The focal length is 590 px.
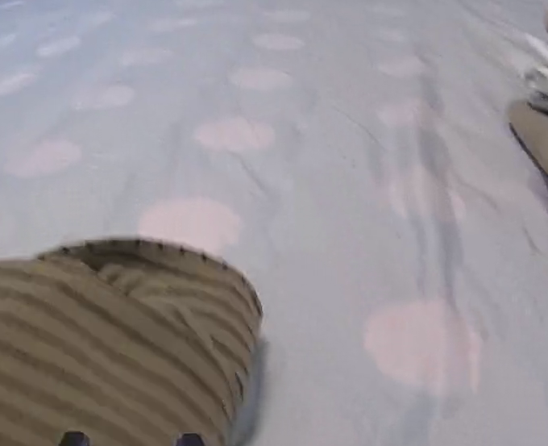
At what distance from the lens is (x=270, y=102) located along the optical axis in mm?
610

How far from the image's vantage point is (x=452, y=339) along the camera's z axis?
1.071ft

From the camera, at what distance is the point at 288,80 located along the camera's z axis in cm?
66.5

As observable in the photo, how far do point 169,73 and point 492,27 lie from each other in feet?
1.685

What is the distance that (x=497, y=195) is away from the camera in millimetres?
452

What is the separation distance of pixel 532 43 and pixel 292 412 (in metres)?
0.395

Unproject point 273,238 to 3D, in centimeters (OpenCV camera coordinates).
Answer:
(0.0, 1.0, 40.8)

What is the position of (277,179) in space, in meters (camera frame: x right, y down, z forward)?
(0.003, -0.034, 0.475)

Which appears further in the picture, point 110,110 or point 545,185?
point 110,110

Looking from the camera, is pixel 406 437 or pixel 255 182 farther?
pixel 255 182

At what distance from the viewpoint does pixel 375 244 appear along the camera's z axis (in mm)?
402

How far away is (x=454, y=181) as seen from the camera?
0.471 m

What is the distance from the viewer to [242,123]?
1.859 ft

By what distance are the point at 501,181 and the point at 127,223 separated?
299 millimetres

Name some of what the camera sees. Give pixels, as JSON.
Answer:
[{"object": "folded striped garment", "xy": [49, 359]}]

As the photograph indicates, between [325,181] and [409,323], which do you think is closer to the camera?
[409,323]

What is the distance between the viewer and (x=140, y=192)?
1.524 ft

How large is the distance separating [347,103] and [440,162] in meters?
0.142
